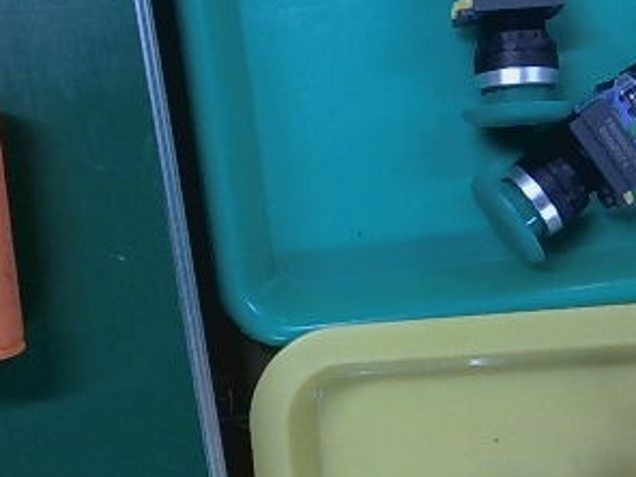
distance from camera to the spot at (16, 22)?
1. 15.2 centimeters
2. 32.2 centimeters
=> 2
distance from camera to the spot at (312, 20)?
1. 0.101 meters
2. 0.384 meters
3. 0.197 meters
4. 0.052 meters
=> 2
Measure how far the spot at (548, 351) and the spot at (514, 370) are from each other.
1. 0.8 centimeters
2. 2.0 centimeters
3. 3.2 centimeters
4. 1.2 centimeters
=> 3
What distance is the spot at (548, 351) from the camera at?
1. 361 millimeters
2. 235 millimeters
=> 1
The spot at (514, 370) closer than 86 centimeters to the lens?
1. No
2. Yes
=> 2
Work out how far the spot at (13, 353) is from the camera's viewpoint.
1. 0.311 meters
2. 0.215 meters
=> 1
